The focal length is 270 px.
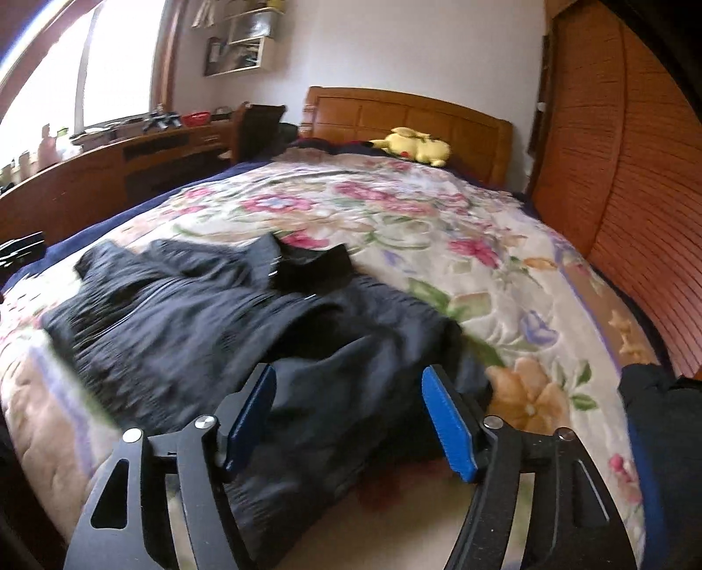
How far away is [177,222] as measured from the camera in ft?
1.655

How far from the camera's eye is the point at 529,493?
5.72 inches

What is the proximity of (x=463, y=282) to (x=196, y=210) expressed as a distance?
0.607 m

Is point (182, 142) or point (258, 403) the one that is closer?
point (258, 403)

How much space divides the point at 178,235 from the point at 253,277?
0.842ft

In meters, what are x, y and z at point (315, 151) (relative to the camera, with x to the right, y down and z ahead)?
(-0.198, -0.874, 1.403)

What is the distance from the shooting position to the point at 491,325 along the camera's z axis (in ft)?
1.084

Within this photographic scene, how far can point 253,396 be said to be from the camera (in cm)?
8.8

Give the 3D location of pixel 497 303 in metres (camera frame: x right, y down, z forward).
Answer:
(0.226, 0.001, 0.378)

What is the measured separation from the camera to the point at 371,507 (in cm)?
15.3

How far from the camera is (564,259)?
1.659ft

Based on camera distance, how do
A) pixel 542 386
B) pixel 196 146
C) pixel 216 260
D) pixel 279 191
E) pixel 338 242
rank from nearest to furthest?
1. pixel 542 386
2. pixel 216 260
3. pixel 338 242
4. pixel 279 191
5. pixel 196 146

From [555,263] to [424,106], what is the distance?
143.6cm

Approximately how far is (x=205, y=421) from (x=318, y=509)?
4.12 inches

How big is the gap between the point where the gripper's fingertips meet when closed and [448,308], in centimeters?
26.8

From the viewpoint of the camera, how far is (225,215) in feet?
1.819

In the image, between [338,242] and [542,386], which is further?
[338,242]

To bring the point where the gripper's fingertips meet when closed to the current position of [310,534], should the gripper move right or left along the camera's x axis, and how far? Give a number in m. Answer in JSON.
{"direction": "left", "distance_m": 0.027}

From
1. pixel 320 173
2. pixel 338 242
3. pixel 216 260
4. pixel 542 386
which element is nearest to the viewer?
pixel 542 386

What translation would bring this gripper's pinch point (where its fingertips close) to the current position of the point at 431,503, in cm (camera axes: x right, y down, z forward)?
(5.9, 11.2, 2.8)

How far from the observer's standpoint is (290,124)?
1614 mm

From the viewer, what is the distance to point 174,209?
573mm

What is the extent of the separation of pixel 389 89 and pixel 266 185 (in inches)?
51.24

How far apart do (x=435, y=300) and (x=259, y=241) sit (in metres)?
0.278

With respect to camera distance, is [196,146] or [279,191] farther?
[196,146]

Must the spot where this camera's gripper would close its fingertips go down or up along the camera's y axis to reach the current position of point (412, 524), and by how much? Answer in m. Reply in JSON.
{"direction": "down", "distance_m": 0.120}

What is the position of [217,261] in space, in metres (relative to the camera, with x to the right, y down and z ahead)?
(-0.184, -0.058, 0.350)
